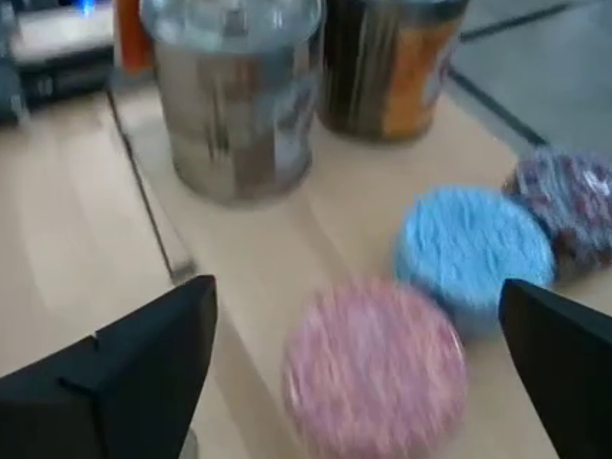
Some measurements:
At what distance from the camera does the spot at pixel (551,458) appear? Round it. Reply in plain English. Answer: From the lens, the spot at pixel (551,458) is about 17 centimeters away.
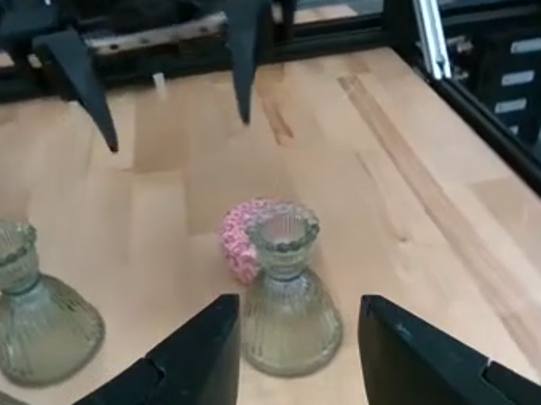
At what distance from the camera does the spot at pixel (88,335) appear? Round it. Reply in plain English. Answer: From the lens, the spot at pixel (88,335) is about 32 centimeters away.
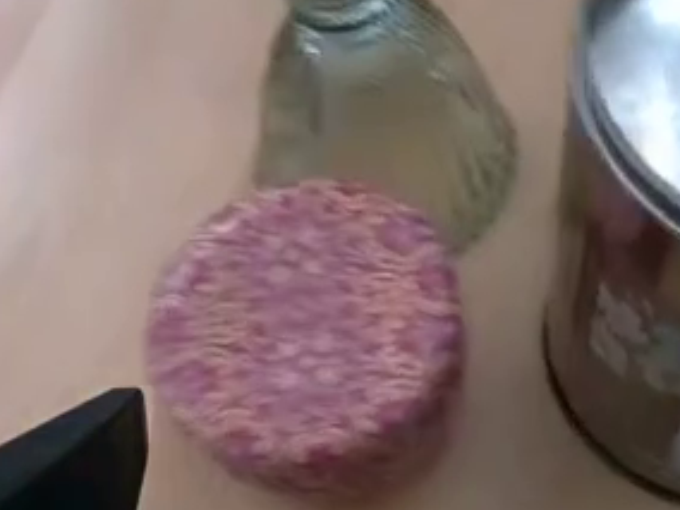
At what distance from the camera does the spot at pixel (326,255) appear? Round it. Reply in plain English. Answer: From the lens, the spot at pixel (326,255) is about 15 centimeters away.
